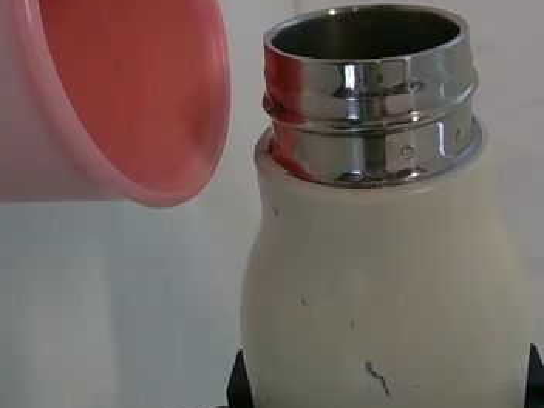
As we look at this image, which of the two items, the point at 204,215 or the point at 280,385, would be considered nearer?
the point at 280,385

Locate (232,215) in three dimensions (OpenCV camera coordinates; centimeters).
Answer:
(-2.1, 0.6, 34.4)

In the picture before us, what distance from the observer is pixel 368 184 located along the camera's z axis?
11.0 cm

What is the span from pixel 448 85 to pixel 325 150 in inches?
1.01

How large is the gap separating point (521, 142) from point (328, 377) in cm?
34.7

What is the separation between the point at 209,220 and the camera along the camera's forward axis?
0.316m

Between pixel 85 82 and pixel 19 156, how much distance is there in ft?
0.184

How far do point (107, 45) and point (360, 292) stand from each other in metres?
0.085

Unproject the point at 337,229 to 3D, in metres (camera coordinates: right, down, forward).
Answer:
(0.013, 0.005, 0.115)

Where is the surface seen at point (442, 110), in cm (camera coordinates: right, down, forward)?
(3.1, -1.7, 10.7)

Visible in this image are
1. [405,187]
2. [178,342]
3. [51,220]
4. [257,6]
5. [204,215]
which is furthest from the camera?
[257,6]

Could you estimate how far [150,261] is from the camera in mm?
263

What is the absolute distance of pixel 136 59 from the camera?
0.149 m

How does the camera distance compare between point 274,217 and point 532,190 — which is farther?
point 532,190

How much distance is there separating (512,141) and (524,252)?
0.267ft

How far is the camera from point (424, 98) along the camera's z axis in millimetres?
105

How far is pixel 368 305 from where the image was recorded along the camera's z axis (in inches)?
4.65

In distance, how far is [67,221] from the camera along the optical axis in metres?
0.218

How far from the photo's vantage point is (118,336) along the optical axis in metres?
0.238

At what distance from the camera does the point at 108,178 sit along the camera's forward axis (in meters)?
0.103

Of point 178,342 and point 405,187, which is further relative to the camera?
point 178,342

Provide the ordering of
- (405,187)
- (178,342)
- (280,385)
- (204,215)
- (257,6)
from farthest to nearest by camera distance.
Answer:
(257,6) > (204,215) > (178,342) > (280,385) > (405,187)
